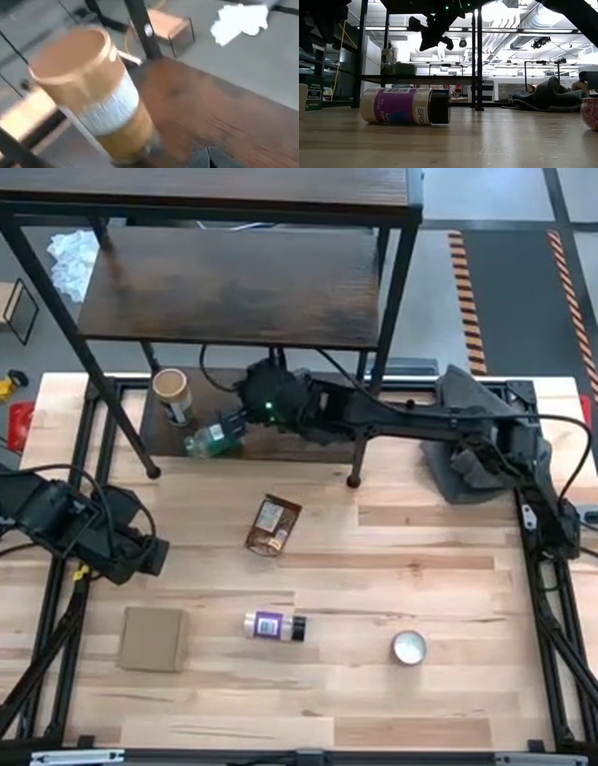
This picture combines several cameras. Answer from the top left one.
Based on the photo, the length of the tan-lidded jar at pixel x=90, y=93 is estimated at 0.12m.
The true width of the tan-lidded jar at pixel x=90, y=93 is 0.05m.
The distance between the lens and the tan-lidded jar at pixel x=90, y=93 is 0.18m.
